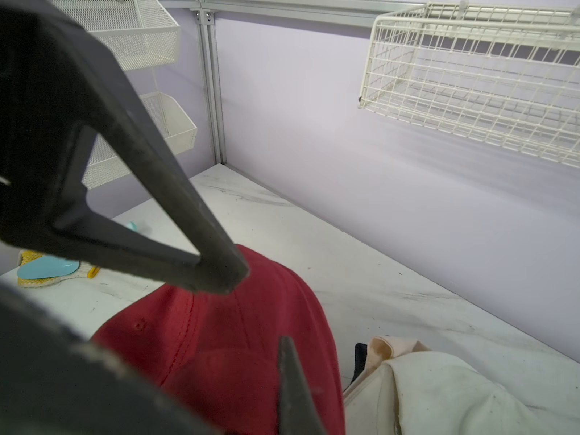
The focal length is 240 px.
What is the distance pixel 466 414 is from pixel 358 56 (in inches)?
18.87

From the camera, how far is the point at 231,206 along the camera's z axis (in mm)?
616

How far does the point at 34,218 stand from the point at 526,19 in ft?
1.463

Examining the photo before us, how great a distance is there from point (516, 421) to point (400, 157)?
350 millimetres

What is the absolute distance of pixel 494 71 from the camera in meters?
0.324

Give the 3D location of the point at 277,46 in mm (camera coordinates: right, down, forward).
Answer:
(-27, -330, 497)

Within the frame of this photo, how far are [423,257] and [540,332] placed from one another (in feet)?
0.656

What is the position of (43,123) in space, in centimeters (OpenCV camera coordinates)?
(-6.3, -2.3, 5.7)

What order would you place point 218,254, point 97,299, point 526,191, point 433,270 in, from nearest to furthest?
point 218,254 → point 526,191 → point 97,299 → point 433,270

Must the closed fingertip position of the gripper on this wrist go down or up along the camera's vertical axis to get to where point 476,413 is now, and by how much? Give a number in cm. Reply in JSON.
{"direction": "down", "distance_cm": 15.0}

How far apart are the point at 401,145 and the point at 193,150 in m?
0.559

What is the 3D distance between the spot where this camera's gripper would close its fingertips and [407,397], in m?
0.237

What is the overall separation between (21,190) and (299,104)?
1.721 feet

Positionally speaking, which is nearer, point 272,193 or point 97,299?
point 97,299

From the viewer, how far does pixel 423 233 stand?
496 mm

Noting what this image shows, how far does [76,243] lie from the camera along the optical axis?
0.242 feet

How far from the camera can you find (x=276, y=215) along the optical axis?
0.609m

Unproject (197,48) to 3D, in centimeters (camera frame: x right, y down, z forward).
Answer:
(-23.6, -40.0, 59.2)

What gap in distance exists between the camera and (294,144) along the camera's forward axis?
0.590 metres

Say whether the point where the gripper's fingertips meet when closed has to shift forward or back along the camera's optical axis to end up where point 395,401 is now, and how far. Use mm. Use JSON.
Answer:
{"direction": "forward", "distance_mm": 163}

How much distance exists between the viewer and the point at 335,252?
1.764ft

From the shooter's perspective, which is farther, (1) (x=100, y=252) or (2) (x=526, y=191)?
(2) (x=526, y=191)

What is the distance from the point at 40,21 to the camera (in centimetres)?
4.9

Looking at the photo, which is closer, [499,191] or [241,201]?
[499,191]

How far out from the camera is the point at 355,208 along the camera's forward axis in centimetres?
56.8

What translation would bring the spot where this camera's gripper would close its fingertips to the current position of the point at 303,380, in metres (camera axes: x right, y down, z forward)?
(0.011, -0.004, -0.023)

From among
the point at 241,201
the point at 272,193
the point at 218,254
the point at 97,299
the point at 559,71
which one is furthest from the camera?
the point at 272,193
